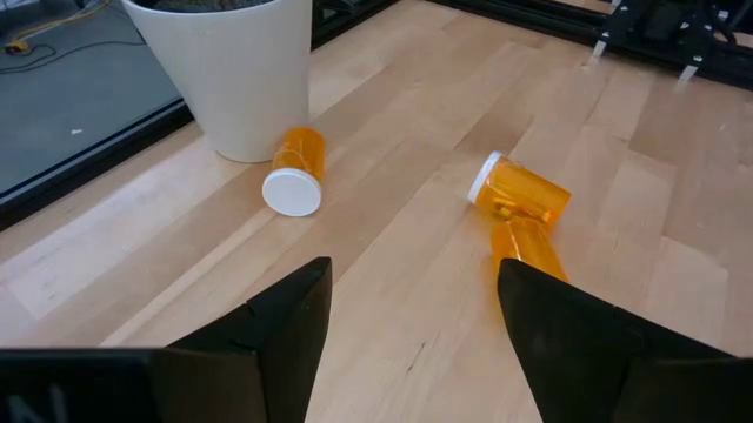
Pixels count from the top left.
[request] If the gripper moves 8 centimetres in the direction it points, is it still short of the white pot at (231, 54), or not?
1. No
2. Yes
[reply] 2
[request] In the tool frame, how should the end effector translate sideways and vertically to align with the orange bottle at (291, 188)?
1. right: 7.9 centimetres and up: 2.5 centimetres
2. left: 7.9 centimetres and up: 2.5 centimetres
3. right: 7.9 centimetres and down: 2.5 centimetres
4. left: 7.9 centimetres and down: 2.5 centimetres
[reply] 4
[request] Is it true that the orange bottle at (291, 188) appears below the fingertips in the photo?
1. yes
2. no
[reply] 2
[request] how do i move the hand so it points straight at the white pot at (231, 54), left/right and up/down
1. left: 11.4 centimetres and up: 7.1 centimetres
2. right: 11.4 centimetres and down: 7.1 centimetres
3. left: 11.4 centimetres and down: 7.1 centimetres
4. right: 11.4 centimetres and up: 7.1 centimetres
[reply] 1
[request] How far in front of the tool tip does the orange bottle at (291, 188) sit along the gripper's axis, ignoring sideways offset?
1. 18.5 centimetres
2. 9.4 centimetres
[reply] 1
